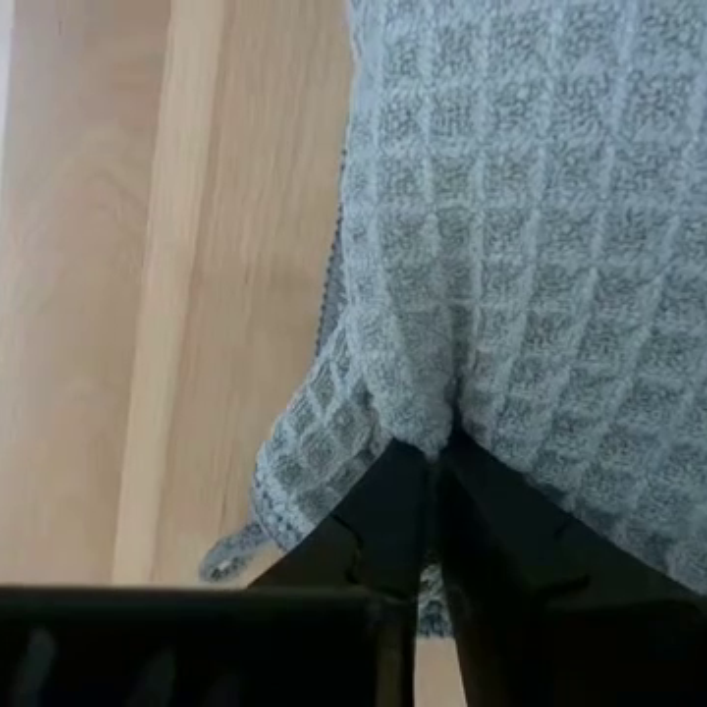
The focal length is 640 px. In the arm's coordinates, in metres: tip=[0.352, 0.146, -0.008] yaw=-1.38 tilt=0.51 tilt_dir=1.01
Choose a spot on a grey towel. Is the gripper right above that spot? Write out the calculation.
Grey towel: at (668, 199)
Where the gripper would land: (430, 471)
Gap right in the image: about 0.037 m
Gap up in the image: about 0.041 m
Image right, in the arm's axes = (cos(yaw), sin(yaw)) = (cos(-1.38), sin(-1.38)) = (0.190, -0.982)
Image up, in the arm's axes = (-sin(yaw), cos(yaw)) = (0.982, 0.190)
Move = gap right * image right + gap up * image up = 0.037 * (0.190, -0.982) + 0.041 * (0.982, 0.190) = (0.047, -0.029) m
Goal = tip + move = (0.352, 0.146) + (0.047, -0.029) = (0.399, 0.117) m
Length of the move = sqrt(0.047^2 + (-0.029)^2) = 0.055 m
Lined up (within 0.02 m)? 0.055 >= 0.02, so no
